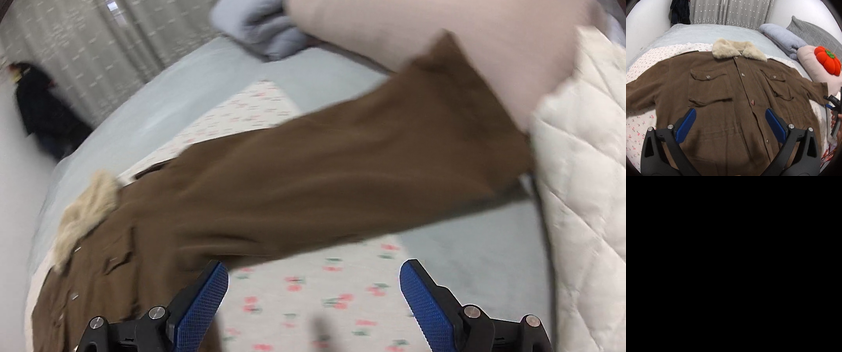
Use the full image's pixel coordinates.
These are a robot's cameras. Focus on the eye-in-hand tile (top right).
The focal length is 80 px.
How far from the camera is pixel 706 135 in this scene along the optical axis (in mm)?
147

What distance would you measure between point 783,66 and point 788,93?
0.585 feet

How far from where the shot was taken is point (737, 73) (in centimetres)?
28.4

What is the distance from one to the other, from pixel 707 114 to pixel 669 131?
0.12 meters

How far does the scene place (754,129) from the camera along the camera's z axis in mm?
167

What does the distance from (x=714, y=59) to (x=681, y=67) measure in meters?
0.13

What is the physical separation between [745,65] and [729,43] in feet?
0.57

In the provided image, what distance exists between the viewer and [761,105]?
8.46 inches

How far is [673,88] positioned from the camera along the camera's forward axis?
19.7 centimetres

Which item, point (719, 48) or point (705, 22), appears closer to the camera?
point (719, 48)

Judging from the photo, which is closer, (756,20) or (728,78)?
(728,78)

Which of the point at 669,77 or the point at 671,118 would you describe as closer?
the point at 671,118

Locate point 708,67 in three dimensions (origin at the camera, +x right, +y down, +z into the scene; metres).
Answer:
(-0.081, -0.072, 0.288)

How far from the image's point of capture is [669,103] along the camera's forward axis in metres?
0.17

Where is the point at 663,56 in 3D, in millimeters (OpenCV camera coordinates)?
(-380, -171, 322)

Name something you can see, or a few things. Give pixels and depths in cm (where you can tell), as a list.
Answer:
- cherry-print sheet (642, 119)
- orange pumpkin cushion (827, 61)
- beige fur collar (738, 50)
- pink pillow (815, 68)
- folded grey blanket (781, 35)
- brown jacket (728, 94): 21.5 cm

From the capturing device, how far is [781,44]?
2.366 ft

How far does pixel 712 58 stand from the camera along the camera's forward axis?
12.35 inches
